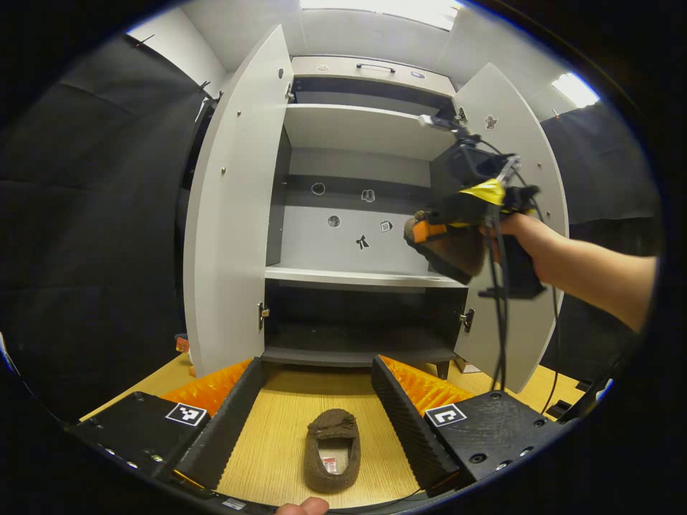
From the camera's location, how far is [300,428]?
0.913ft

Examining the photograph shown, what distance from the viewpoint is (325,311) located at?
64.3 centimetres

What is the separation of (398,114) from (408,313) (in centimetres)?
64.0

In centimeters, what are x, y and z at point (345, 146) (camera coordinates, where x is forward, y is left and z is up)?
(67.8, -1.3, 41.9)

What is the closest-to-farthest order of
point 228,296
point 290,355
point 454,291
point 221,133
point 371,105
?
point 221,133, point 228,296, point 290,355, point 454,291, point 371,105

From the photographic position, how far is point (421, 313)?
66.7 cm

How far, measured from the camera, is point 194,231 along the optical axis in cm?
17.4

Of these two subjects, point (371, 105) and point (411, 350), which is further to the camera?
point (371, 105)

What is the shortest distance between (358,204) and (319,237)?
0.583 feet

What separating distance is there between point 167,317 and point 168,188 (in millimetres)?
582

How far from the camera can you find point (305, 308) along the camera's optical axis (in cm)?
63.7

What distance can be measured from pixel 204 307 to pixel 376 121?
600 mm

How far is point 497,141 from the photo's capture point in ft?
1.04

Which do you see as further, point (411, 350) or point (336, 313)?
point (336, 313)

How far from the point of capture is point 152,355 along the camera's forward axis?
564 millimetres

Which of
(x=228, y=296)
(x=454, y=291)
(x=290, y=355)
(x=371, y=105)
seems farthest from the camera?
(x=371, y=105)

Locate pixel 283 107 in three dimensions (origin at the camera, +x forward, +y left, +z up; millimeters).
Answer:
(391, 125, 379)

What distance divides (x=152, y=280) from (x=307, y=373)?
66.6 centimetres

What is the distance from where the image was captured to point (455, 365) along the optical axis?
496mm

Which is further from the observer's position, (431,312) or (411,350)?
(431,312)

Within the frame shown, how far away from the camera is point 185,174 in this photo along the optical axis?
744 millimetres

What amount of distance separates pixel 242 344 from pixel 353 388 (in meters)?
0.29

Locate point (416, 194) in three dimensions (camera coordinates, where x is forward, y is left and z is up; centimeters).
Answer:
(74.4, -25.9, 24.7)
